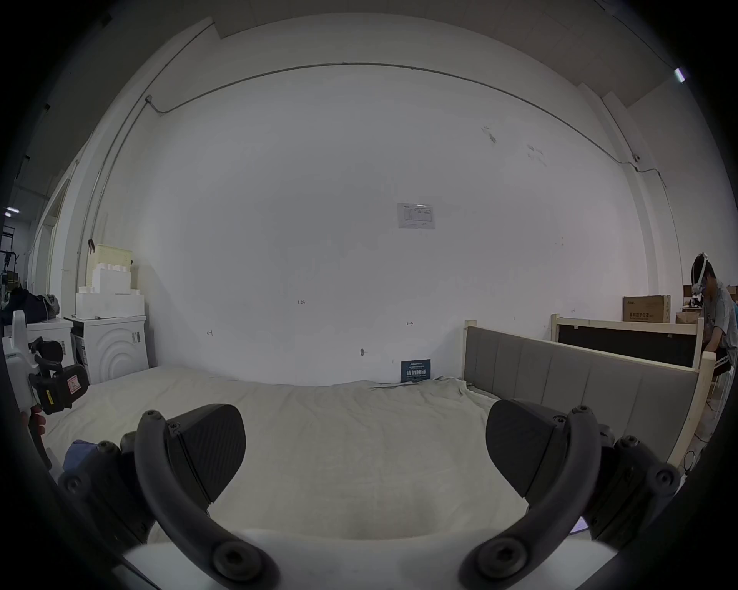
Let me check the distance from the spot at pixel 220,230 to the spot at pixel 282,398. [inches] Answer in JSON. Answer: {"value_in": 43.2}
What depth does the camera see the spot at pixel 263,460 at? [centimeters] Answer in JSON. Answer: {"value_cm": 45.4}
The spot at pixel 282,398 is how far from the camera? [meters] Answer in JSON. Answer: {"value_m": 0.892}
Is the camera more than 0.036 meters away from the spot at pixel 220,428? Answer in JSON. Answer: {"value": true}
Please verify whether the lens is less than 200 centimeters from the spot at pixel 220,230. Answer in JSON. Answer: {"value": true}
